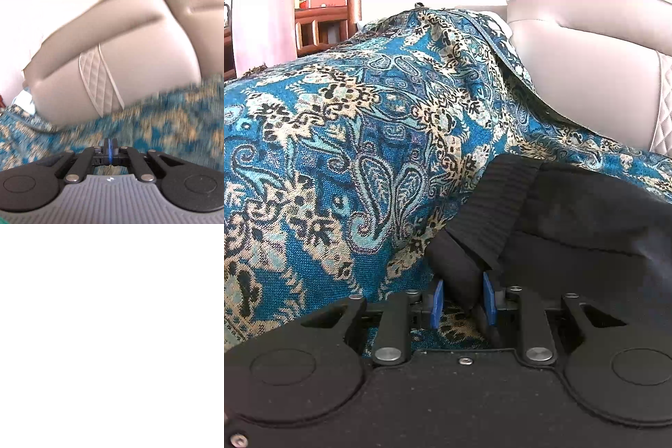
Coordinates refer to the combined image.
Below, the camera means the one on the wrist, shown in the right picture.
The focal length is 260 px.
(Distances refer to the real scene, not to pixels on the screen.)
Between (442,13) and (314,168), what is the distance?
36.3 centimetres

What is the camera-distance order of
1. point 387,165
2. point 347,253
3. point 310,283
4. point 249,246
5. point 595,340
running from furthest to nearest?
point 387,165
point 347,253
point 310,283
point 249,246
point 595,340

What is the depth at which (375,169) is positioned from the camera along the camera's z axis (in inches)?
7.18

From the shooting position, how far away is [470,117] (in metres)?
0.285

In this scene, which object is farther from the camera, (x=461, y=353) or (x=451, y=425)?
(x=461, y=353)

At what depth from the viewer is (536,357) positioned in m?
0.057

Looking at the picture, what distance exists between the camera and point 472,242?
15.9 cm

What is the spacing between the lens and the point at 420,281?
0.195 meters

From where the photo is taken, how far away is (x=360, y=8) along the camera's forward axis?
0.778m

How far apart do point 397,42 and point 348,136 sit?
0.255 metres

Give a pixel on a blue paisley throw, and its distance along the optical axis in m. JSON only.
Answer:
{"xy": [329, 165], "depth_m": 0.157}

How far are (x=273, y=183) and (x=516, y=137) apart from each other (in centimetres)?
35.4

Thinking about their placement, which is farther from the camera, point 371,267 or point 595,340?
point 371,267

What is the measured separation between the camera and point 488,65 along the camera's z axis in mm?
355

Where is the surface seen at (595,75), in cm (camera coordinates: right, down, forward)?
(27.5, -28.0, 36.5)

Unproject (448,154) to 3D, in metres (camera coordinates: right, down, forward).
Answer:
(0.000, -0.068, 0.246)

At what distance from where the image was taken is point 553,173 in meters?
0.183

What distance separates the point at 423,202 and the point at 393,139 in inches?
2.32
